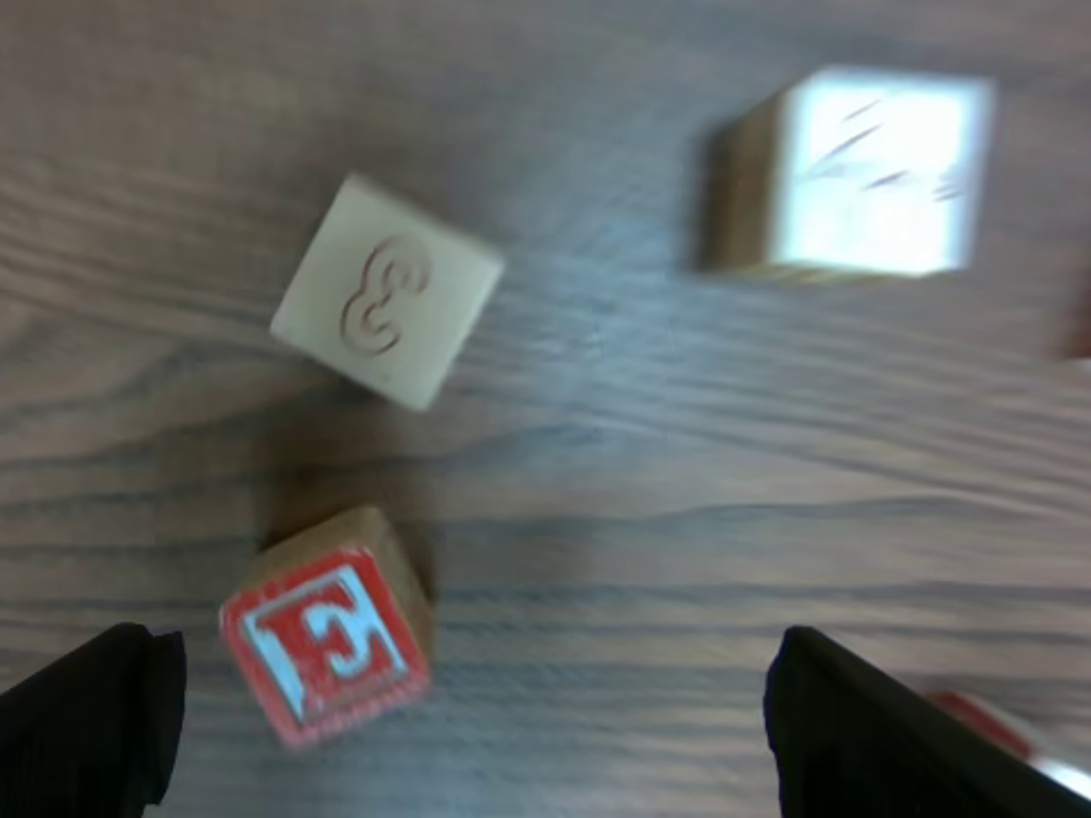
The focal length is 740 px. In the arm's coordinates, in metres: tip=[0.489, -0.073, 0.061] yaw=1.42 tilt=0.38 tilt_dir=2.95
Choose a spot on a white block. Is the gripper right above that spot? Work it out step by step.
White block: pixel (859, 149)
Where the gripper would land: (439, 541)
Error right in the picture ≈ 0.069 m
Error up in the picture ≈ 0.075 m
Picture right, in the arm's axes = (cos(yaw), sin(yaw)) = (cos(1.42), sin(1.42)) = (0.150, 0.989)
Picture up, in the arm's axes = (-sin(yaw), cos(yaw)) = (-0.989, 0.150)
Move = error right × picture right + error up × picture up = 0.069 × (0.150, 0.989) + 0.075 × (-0.989, 0.150) = (-0.064, 0.079) m
Target = tip + move = (0.489, -0.073) + (-0.064, 0.079) = (0.425, 0.006) m
Distance to move = √((-0.064)² + 0.079²) = 0.102 m
Lined up (within 0.02 m)? 0.102 ≥ 0.02, so no
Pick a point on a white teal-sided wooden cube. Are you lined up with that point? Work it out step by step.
White teal-sided wooden cube: pixel (392, 283)
Where the gripper would land: (439, 541)
Error right in the picture ≈ -0.009 m
Error up in the picture ≈ 0.052 m
Picture right, in the arm's axes = (cos(yaw), sin(yaw)) = (cos(1.42), sin(1.42)) = (0.150, 0.989)
Picture up, in the arm's axes = (-sin(yaw), cos(yaw)) = (-0.989, 0.150)
Move = error right × picture right + error up × picture up = -0.009 × (0.150, 0.989) + 0.052 × (-0.989, 0.150) = (-0.053, -0.001) m
Target = tip + move = (0.489, -0.073) + (-0.053, -0.001) = (0.436, -0.074) m
Distance to move = √((-0.053)² + (-0.001)²) = 0.053 m
Lined up (within 0.02 m)? 0.053 ≥ 0.02, so no
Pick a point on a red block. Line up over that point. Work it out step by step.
Red block: pixel (326, 616)
Where the gripper would land: (439, 541)
Error right in the picture ≈ -0.020 m
Error up in the picture ≈ -0.006 m
Picture right, in the arm's axes = (cos(yaw), sin(yaw)) = (cos(1.42), sin(1.42)) = (0.150, 0.989)
Picture up, in the arm's axes = (-sin(yaw), cos(yaw)) = (-0.989, 0.150)
Move = error right × picture right + error up × picture up = -0.020 × (0.150, 0.989) + (-0.006) × (-0.989, 0.150) = (0.003, -0.021) m
Target = tip + move = (0.489, -0.073) + (0.003, -0.021) = (0.492, -0.094) m
Distance to move = √(0.003² + (-0.021)²) = 0.021 m
Already lined up (within 0.02 m)? 0.021 ≥ 0.02, so no
